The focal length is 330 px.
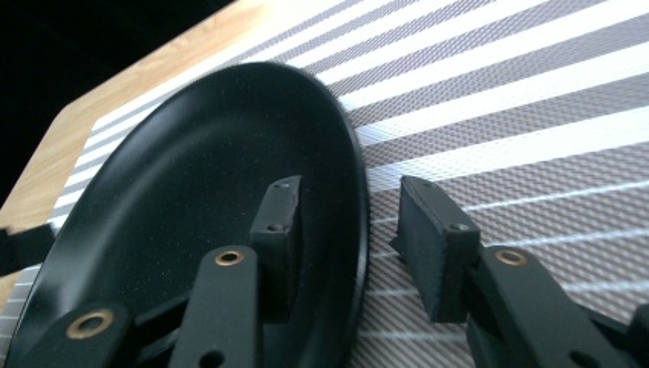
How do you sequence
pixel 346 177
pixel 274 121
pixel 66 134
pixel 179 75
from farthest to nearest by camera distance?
pixel 66 134
pixel 179 75
pixel 274 121
pixel 346 177

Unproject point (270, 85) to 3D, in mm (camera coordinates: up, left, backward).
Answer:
(49, 27, -165)

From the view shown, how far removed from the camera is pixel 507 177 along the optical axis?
0.106 meters

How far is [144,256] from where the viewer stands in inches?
7.27

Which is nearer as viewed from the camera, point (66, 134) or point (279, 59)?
point (279, 59)

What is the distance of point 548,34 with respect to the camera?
4.75 inches

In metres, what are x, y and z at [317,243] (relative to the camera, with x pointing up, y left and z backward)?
(-0.019, 0.002, -0.107)

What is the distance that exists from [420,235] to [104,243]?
7.82 inches

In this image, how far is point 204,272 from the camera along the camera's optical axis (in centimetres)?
6.2

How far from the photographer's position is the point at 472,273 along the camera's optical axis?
6.8 centimetres

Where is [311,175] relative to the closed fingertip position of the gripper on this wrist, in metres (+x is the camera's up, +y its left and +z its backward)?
(0.010, 0.013, -0.013)

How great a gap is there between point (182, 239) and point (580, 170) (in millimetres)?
171

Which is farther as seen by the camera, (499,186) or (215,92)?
(215,92)

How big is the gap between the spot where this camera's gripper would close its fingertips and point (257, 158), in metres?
0.069

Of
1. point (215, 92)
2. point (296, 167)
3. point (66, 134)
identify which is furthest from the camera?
point (66, 134)

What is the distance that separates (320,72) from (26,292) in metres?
0.285

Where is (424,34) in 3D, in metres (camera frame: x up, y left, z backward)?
(0.070, -0.047, -0.155)

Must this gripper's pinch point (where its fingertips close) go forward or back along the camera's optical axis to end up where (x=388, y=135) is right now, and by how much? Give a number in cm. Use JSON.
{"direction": "forward", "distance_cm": 2.8}

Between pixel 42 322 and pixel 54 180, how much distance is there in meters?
0.235

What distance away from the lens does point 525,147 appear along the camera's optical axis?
0.107 m

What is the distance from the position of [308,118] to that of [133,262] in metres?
0.135

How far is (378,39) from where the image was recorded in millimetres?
171

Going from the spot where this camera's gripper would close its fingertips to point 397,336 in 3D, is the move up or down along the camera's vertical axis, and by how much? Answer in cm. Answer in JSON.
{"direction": "down", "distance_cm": 4.1}

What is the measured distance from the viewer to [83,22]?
111.6cm

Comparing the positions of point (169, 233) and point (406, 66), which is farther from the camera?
point (169, 233)

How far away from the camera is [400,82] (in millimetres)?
150

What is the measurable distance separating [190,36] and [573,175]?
343 mm
